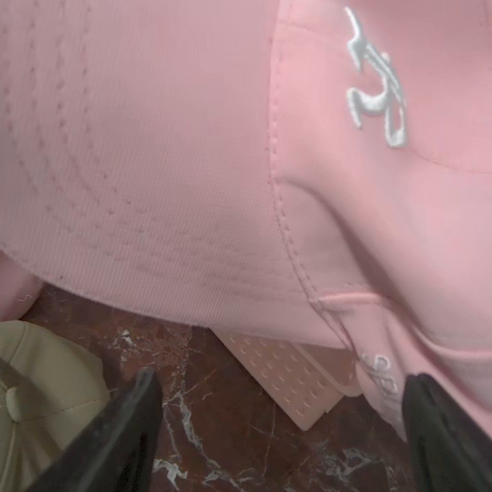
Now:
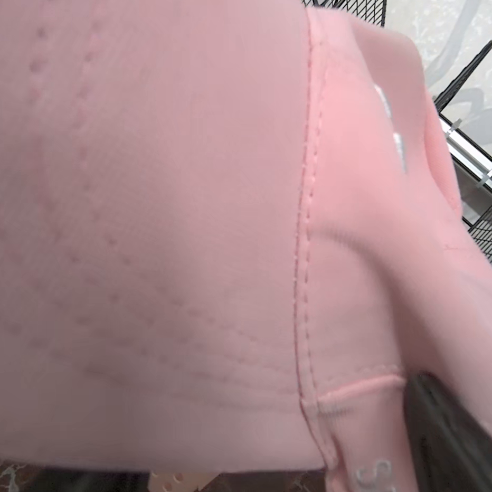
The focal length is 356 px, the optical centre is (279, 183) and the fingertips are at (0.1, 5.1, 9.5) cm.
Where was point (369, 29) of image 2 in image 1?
out of view
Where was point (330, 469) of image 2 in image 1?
[349, 350]
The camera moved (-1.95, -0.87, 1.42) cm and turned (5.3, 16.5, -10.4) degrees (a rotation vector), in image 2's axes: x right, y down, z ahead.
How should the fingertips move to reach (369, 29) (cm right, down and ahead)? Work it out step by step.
In image 1: out of view, so can't triangulate
Depth ≈ 9.5 cm
Right of the camera ≈ 2.4 cm
Down from the camera ≈ -3.8 cm
From the fingertips = (right, down, depth) − fingertips = (2.4, -3.8, 9.5) − (0.1, 5.1, 9.5) = (2.3, -8.9, 0.0) cm
Would closing now pinch that exact spot? no
